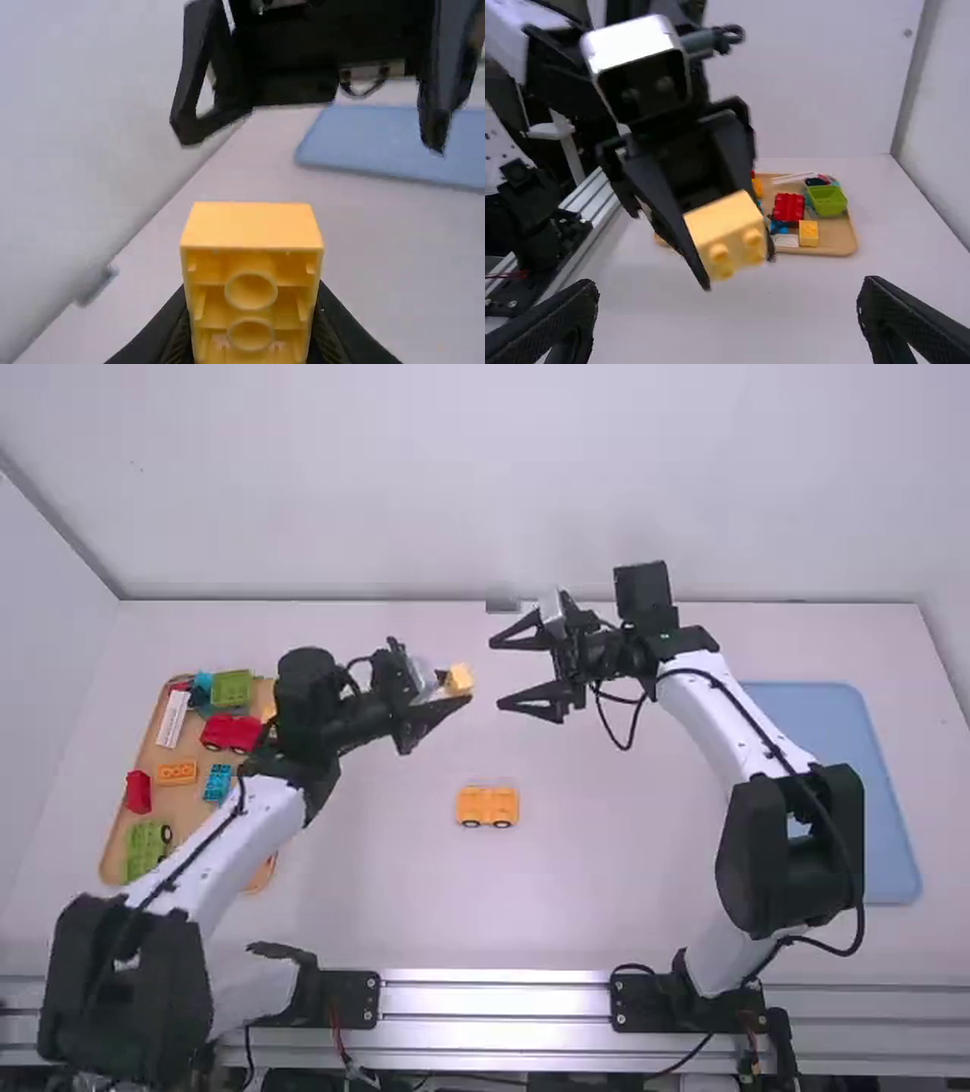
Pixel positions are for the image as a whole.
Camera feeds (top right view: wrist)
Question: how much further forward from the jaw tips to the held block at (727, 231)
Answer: 3.3 cm ahead.

